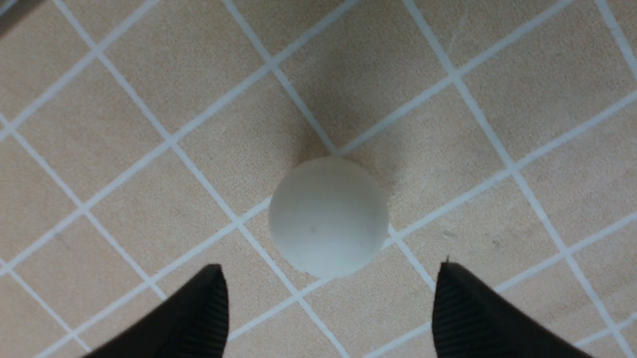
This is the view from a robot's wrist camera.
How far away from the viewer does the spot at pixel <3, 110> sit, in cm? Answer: 16.8cm
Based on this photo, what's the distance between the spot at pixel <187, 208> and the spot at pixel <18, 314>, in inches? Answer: 3.8in
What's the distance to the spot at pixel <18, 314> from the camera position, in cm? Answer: 19.7cm
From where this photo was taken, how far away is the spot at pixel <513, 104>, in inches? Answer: 6.0in
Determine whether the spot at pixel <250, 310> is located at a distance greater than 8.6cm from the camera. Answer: Yep
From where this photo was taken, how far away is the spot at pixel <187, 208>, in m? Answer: 0.174m
